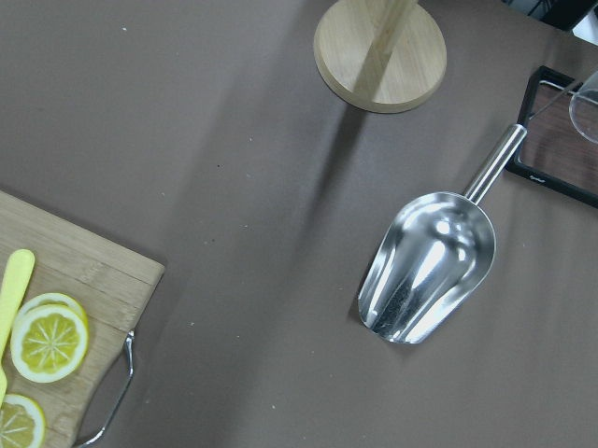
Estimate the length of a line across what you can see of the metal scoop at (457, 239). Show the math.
Physical size: about 9.2 cm
Endpoints: (417, 199), (489, 271)
Size in the image = sqrt((489 - 417)^2 + (271 - 199)^2) = 102 px
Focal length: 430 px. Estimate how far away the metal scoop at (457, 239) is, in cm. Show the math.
Depth = focal length * physical size / size in the image = 430 * 9.2 / 102 = 38.8 cm
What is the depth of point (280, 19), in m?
0.48
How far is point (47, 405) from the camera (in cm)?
34.7
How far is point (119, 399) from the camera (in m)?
0.37
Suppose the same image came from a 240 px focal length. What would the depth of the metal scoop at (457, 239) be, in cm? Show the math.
Depth = focal length * physical size / size in the image = 240 * 9.2 / 102 = 21.6 cm
